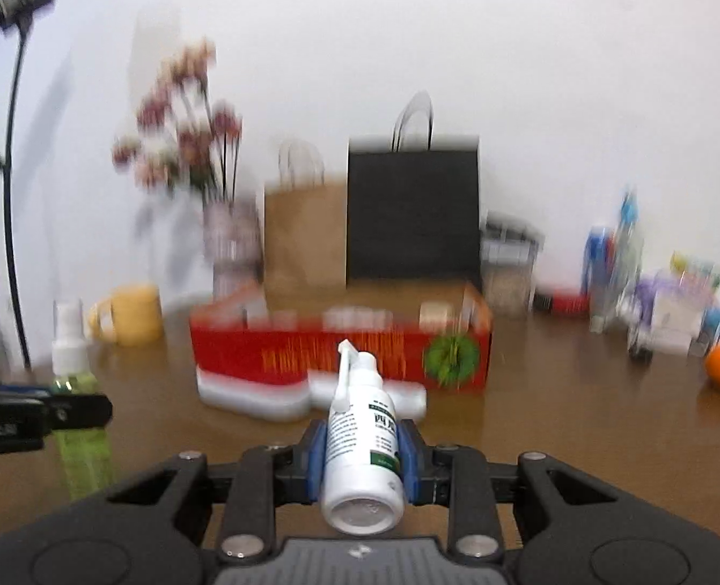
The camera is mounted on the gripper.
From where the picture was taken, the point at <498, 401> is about 37.3 cm away.
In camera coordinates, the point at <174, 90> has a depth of 73.3 cm.
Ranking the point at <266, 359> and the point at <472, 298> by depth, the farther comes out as the point at <472, 298>.
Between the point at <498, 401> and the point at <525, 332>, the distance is 26.0 cm.
